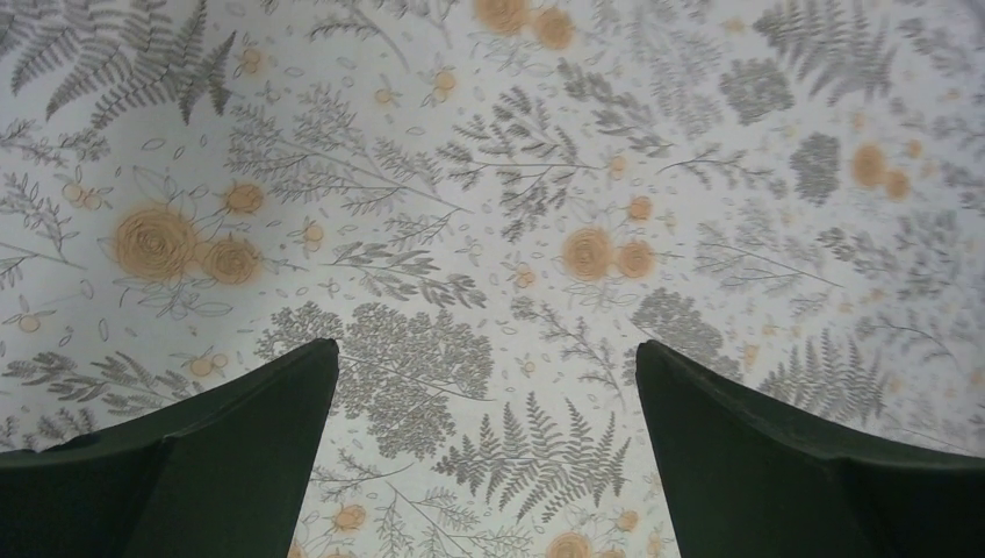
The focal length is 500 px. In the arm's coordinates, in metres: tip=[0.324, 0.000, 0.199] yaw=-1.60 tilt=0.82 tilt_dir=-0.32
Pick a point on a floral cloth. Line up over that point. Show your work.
Floral cloth: pixel (483, 186)
Going straight down, the gripper lands at: (406, 286)
Offset right in the image ≈ 0.053 m
Offset up in the image ≈ 0.068 m
Image right, in the arm's axes = (cos(yaw), sin(yaw)) = (cos(-1.60), sin(-1.60)) = (-0.029, -1.000)
Image up, in the arm's axes = (-sin(yaw), cos(yaw)) = (1.000, -0.029)
Move = offset right × image right + offset up × image up = 0.053 × (-0.029, -1.000) + 0.068 × (1.000, -0.029) = (0.066, -0.055) m
Target = tip + move = (0.324, 0.000) + (0.066, -0.055) = (0.390, -0.055) m
Length of the move = √(0.066² + (-0.055)²) = 0.086 m
Lined up before the move (within 0.02 m)? 0.086 ≥ 0.02, so no
